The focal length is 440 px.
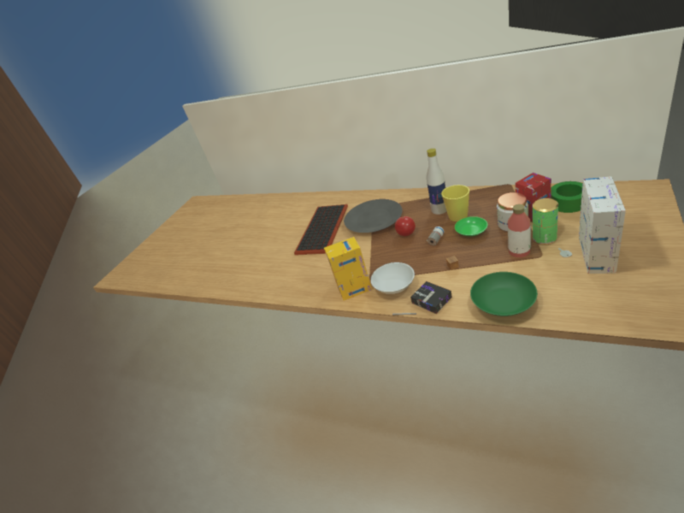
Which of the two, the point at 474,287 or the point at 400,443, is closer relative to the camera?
the point at 474,287

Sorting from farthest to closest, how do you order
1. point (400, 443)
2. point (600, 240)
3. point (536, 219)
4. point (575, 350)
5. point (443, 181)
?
point (575, 350)
point (400, 443)
point (443, 181)
point (536, 219)
point (600, 240)

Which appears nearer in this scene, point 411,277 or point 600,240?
point 600,240

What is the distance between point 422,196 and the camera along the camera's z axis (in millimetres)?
1679

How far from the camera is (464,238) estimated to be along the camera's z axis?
1410 mm

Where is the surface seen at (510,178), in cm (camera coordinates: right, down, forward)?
(68.9, -32.1, 180.7)

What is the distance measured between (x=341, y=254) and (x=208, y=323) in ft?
5.278

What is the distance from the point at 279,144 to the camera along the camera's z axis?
2114mm

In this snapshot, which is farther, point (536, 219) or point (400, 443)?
point (400, 443)

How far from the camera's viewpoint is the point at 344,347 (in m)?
2.165

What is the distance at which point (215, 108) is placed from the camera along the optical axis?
82.97 inches

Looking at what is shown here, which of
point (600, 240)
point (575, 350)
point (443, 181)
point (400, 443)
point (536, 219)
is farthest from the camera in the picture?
point (575, 350)

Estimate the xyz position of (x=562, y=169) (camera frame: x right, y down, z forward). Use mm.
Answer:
(854, -337, 1709)

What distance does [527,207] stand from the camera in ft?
4.381

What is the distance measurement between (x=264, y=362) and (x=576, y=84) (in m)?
1.788

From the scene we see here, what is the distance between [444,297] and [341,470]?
35.50 inches

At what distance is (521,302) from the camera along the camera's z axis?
3.743 feet

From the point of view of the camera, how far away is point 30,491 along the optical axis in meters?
1.967

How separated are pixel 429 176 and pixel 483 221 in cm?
23.2

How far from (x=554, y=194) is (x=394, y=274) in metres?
0.574

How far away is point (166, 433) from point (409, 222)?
4.922ft

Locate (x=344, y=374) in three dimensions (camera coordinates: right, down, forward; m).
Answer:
(0.010, 0.544, 2.039)

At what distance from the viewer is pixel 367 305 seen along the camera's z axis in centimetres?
128.2
